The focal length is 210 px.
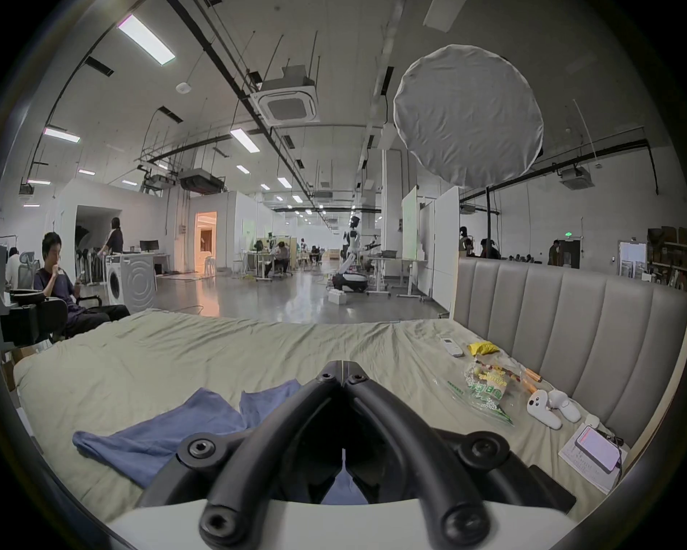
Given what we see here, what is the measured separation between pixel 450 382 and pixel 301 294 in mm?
3512

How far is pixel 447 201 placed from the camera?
8.614 feet

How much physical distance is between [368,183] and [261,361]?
6.977 meters

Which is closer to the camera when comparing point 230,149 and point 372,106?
point 372,106

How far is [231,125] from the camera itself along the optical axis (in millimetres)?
3734

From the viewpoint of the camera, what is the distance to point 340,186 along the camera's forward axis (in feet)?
23.405

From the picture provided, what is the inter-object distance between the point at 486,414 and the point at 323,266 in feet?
20.801

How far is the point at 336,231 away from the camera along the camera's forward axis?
700.2cm

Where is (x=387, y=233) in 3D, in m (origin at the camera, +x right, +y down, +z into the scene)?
(1.184, -1.111, 5.403)

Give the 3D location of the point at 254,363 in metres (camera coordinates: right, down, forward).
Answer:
(-0.293, 0.293, 0.599)

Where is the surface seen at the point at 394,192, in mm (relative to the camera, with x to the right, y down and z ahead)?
(1455, -2360, 5448)

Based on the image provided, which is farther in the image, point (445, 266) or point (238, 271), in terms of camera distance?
point (238, 271)

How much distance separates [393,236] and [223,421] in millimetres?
5494

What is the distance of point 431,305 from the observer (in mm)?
3142

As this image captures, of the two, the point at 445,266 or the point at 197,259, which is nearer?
the point at 445,266

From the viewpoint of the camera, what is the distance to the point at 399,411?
63 mm

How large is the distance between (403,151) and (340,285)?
15.153 feet

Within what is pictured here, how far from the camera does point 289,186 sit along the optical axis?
22.943ft

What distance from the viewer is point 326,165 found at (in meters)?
6.833

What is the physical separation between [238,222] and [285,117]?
14.249 feet

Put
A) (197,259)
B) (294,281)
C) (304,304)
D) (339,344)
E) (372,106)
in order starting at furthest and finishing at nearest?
(197,259)
(294,281)
(372,106)
(304,304)
(339,344)

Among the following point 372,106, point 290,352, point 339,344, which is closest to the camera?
point 290,352

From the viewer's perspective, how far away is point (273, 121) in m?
2.940
